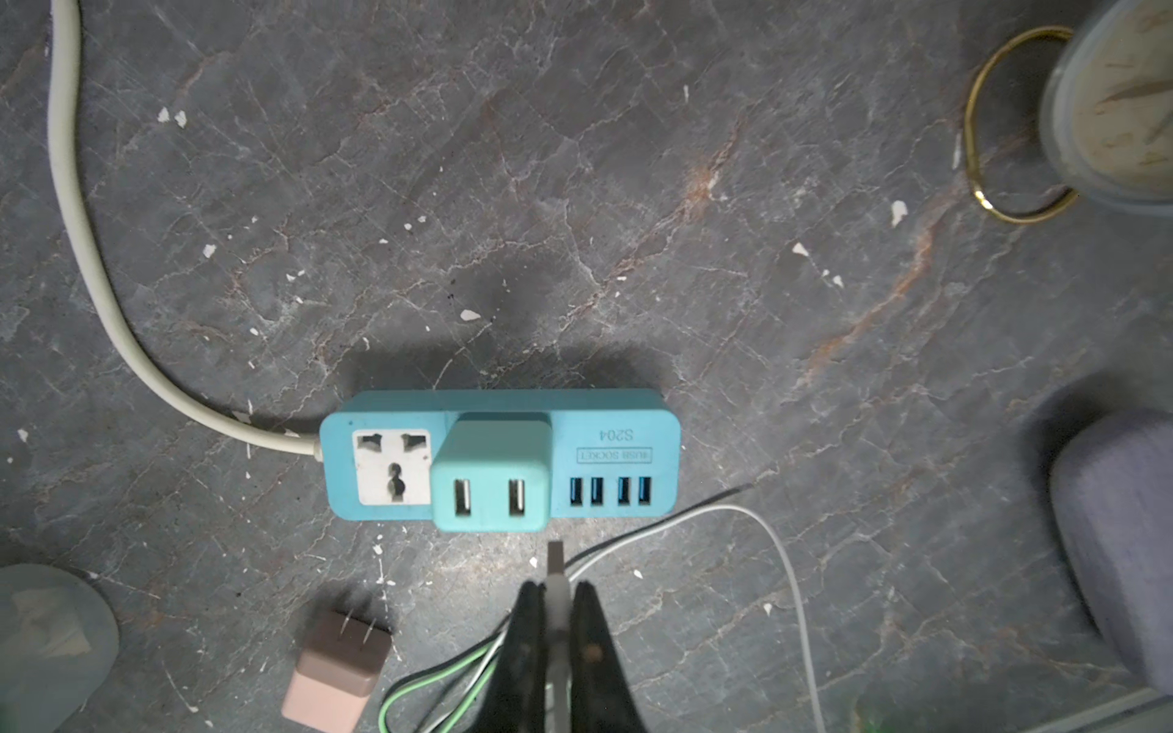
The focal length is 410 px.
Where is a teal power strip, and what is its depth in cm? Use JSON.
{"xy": [470, 459], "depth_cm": 13.6}
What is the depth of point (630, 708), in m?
0.060
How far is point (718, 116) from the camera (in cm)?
18.4
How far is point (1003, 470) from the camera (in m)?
0.224
